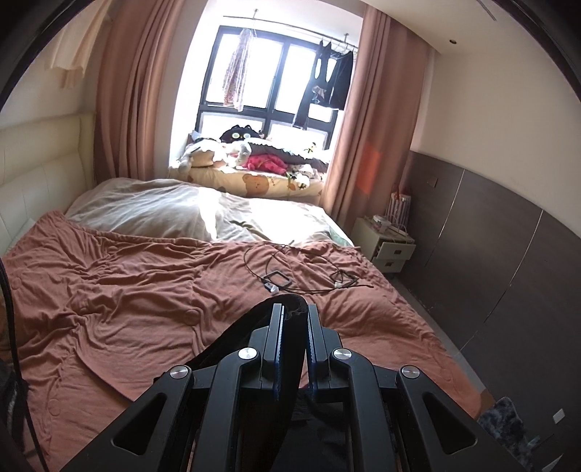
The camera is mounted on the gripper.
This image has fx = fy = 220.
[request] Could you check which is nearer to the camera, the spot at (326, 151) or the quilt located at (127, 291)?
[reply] The quilt located at (127, 291).
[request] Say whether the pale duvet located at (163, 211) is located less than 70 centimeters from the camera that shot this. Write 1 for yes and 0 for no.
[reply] 0
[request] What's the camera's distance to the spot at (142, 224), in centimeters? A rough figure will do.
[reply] About 85 centimeters.
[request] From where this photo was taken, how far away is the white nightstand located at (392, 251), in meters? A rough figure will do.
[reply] About 1.62 meters.
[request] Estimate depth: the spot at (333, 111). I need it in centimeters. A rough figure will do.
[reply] About 221 centimeters.
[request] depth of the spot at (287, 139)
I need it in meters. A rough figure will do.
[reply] About 2.31 meters.
